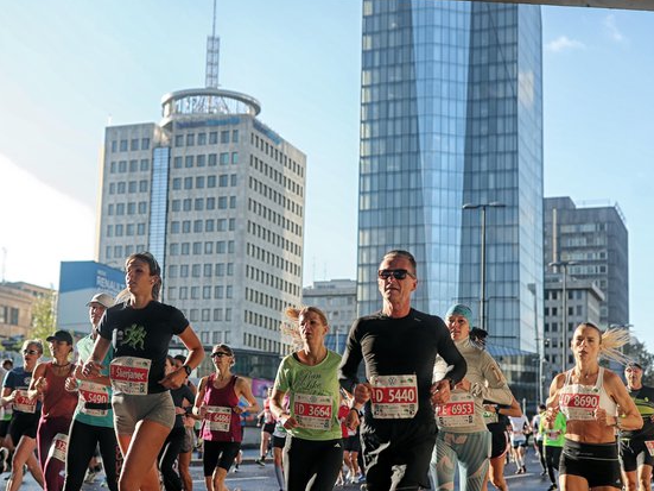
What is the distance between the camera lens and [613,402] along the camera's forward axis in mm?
6921

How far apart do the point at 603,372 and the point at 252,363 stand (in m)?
43.7

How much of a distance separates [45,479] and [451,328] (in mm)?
3955

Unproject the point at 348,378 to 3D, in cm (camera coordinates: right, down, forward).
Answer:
(14, 85, 647)

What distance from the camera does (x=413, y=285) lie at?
244 inches

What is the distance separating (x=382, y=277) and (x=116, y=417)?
2104 millimetres

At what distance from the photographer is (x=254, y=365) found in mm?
50596

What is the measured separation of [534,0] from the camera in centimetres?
717

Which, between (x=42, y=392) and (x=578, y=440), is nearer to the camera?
(x=578, y=440)

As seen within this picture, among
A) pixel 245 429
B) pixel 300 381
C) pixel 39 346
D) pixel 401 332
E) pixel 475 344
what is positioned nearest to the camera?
pixel 401 332

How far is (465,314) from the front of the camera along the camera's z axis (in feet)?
28.5

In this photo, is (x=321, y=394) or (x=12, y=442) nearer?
(x=321, y=394)

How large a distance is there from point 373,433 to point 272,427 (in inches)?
554

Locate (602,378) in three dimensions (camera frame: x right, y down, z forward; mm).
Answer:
(1890, 916, 7068)

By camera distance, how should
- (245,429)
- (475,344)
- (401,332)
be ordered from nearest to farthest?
(401,332) → (475,344) → (245,429)

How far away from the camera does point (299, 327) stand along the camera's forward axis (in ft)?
25.2

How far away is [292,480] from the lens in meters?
6.99

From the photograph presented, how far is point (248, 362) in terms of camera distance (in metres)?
49.8

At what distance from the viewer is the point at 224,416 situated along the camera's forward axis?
1106cm

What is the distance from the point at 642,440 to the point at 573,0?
752 centimetres

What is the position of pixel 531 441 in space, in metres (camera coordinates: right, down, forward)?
(12.45, 11.97, 62.43)

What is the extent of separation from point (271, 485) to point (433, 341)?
12.3 m

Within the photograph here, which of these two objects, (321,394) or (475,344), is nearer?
(321,394)
